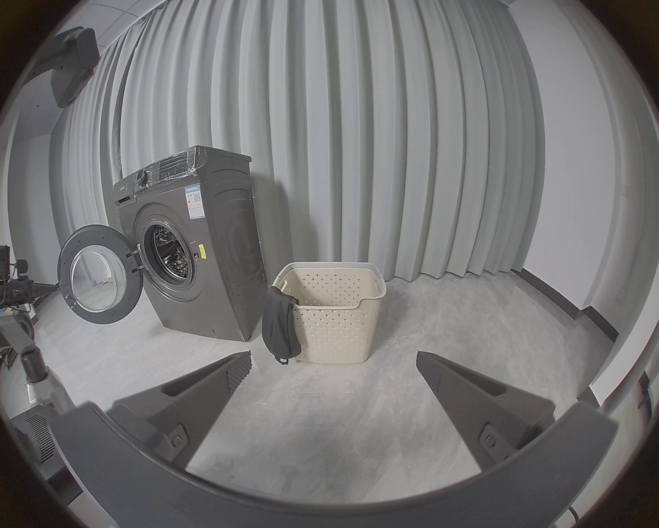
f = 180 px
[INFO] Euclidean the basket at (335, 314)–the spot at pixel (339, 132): 95 cm.
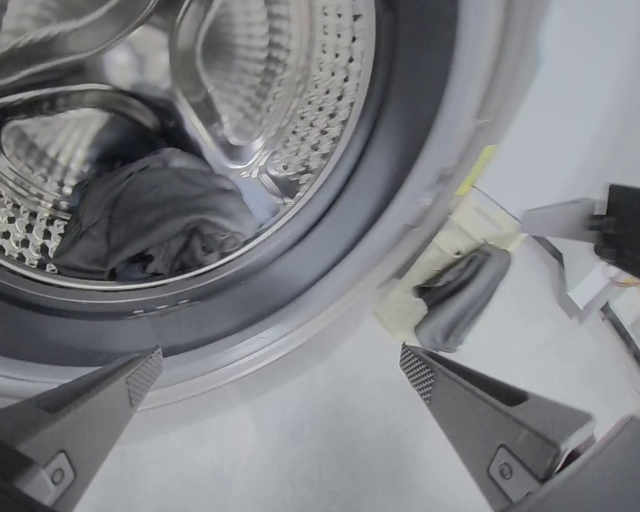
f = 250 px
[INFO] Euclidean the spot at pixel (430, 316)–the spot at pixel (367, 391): 22 cm.
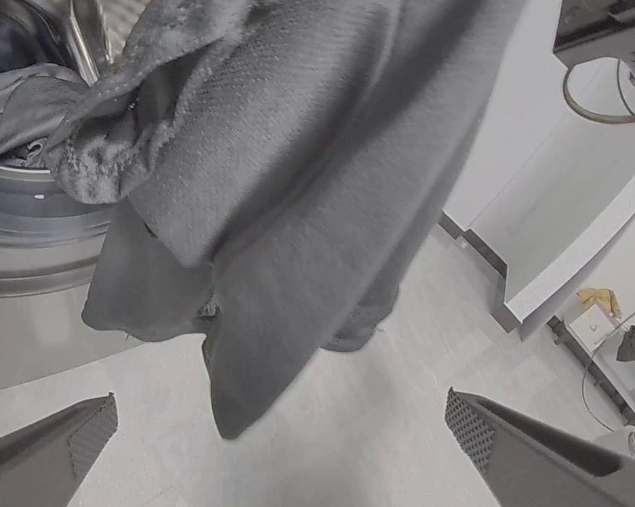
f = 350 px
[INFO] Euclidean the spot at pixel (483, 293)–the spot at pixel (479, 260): 56 cm.
